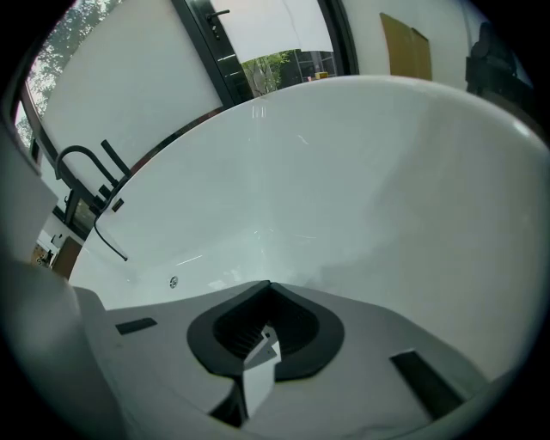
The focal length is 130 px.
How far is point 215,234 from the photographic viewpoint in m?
0.544

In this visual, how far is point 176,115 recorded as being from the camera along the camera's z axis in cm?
54.4

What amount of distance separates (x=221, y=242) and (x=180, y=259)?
0.842ft

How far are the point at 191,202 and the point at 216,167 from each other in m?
0.170

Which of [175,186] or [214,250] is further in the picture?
[214,250]

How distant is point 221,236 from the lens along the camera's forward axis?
0.559m

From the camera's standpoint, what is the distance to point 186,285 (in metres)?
0.528

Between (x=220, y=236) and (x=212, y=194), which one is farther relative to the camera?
(x=220, y=236)

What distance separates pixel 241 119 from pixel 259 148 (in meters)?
0.098

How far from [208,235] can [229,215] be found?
0.506 ft

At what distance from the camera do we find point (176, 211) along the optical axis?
43.8 centimetres

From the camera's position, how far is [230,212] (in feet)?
1.623

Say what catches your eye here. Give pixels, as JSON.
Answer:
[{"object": "dark faucet", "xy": [96, 161]}]

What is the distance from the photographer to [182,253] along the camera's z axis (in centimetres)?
56.9

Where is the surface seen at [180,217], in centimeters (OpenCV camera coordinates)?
(-37.5, -1.4, 45.9)

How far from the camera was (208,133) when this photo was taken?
30.8 centimetres

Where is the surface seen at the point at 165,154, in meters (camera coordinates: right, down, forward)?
(-0.338, -0.209, 0.307)

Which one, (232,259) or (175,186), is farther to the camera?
(232,259)
